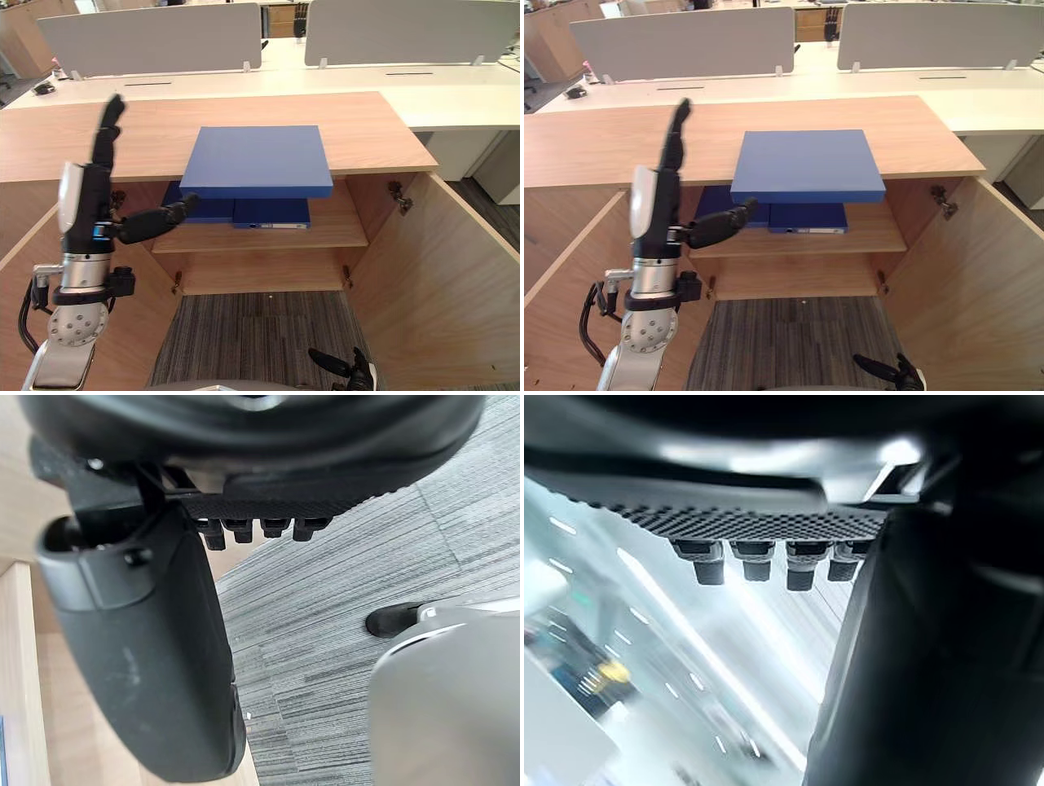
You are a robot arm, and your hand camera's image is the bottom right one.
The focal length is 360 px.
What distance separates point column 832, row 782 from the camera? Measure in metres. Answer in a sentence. The camera sees point column 832, row 782 at a depth of 0.059 metres.
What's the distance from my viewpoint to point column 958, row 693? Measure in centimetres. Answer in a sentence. The range from the camera to point column 958, row 693 is 4.7 centimetres.
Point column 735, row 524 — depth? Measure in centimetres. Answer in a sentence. Point column 735, row 524 lies at roughly 8.4 centimetres from the camera.
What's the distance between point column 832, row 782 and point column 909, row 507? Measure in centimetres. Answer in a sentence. The vector from point column 832, row 782 to point column 909, row 507 has a length of 4.5 centimetres.
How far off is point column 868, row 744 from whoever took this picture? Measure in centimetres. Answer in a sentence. Along the camera's viewing axis, point column 868, row 744 is 5.4 centimetres out.
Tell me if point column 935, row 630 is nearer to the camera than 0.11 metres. yes
